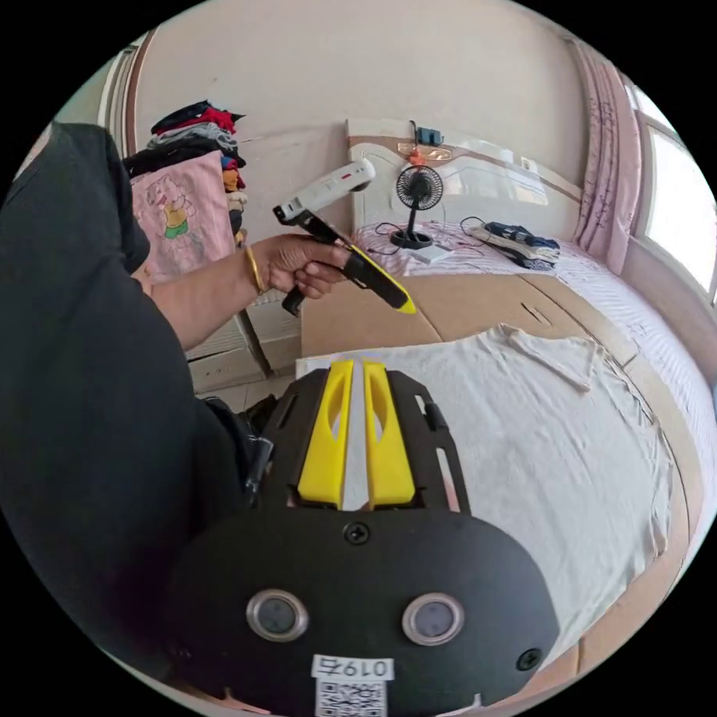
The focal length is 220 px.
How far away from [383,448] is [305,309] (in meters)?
0.53

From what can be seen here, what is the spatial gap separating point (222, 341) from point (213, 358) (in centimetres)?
14.9

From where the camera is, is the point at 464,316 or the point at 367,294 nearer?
the point at 464,316

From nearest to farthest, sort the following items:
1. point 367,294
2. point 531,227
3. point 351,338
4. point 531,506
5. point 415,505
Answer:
point 415,505 → point 531,506 → point 351,338 → point 367,294 → point 531,227

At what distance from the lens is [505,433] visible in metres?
0.28

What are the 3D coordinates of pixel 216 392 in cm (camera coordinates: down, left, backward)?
(21.6, 92.8, -124.2)

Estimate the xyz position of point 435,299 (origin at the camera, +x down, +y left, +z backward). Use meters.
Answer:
(-0.160, -0.208, -0.563)

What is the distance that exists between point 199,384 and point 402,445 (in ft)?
5.19

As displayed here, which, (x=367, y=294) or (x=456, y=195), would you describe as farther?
(x=456, y=195)

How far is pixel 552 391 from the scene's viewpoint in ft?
1.06

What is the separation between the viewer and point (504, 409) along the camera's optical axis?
0.31 m

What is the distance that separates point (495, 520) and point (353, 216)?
1402 mm

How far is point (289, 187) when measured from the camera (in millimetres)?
1054

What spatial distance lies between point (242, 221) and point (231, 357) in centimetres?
86.0

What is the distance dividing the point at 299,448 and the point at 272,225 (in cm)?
151.1

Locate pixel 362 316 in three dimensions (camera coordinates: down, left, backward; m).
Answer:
(-0.101, -0.010, -0.512)

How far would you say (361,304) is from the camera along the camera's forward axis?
0.55 metres

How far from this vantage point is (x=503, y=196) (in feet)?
3.58

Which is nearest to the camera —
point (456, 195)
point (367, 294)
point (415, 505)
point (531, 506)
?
point (415, 505)

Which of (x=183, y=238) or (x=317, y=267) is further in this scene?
(x=183, y=238)

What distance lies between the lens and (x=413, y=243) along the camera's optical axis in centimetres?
85.9

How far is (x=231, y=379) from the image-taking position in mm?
1259

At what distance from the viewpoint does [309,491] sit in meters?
0.06
